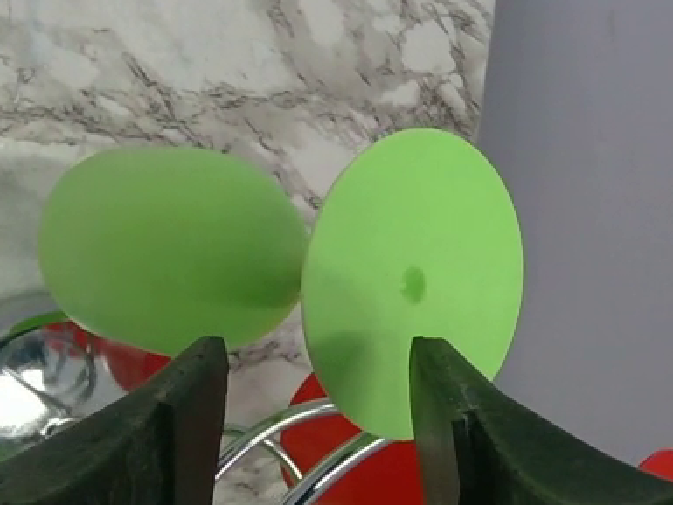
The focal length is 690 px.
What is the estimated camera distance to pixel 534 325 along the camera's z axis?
1.830 ft

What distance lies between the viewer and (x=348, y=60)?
0.46 m

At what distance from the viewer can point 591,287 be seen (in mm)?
526

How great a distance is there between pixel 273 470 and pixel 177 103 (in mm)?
239

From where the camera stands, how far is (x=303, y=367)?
0.46 m

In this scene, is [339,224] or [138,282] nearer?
[339,224]

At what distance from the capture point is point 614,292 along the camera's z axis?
1.685 feet

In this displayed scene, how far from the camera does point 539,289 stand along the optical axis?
21.94 inches

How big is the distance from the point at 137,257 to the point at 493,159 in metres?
0.43

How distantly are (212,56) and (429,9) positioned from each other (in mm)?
189

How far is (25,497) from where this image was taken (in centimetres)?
6.9

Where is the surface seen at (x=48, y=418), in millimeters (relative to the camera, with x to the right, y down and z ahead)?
(-137, 79, 326)

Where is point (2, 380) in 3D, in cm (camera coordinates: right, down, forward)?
(-15.2, 5.8, 31.3)

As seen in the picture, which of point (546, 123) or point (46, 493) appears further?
point (546, 123)

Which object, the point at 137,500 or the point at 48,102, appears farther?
the point at 48,102

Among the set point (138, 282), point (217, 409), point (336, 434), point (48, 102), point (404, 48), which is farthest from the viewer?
point (404, 48)

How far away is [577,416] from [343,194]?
0.44 meters

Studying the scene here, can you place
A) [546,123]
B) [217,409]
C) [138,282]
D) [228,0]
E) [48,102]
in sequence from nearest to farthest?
[217,409] → [138,282] → [48,102] → [228,0] → [546,123]

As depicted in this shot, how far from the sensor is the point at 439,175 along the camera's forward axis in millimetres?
166

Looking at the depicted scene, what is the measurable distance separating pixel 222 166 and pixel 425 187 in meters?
0.09

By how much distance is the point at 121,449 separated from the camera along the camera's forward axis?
0.280ft

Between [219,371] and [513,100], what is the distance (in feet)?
1.66

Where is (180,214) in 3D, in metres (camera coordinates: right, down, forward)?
(-0.049, -0.012, 0.216)
